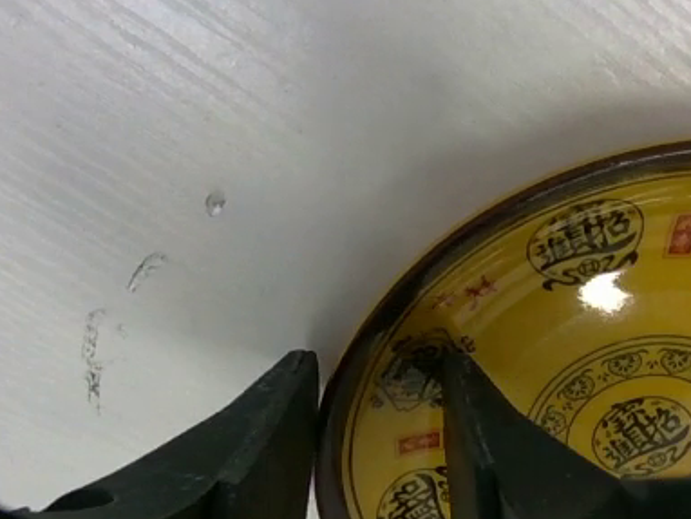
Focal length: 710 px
- Give a pixel on a plate, and its distance along the optical axis in mm.
- (675, 373), 136 mm
- Is point (131, 66) less than 66 mm out from the lens?
- No
